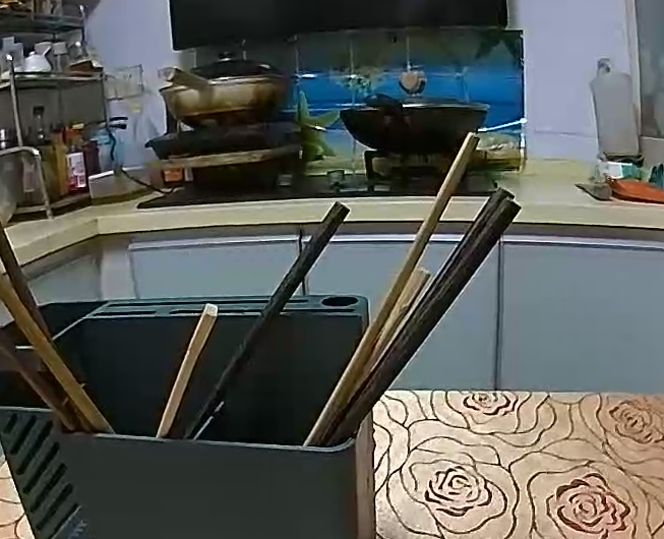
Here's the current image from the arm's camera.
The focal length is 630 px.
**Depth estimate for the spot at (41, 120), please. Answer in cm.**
146.0 centimetres

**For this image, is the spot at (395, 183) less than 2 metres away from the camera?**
yes

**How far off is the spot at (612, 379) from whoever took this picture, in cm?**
110.8 centimetres

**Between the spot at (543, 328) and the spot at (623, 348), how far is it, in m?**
0.165 metres

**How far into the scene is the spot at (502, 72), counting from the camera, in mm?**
1540 millimetres

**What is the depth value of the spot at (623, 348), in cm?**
108.9 centimetres

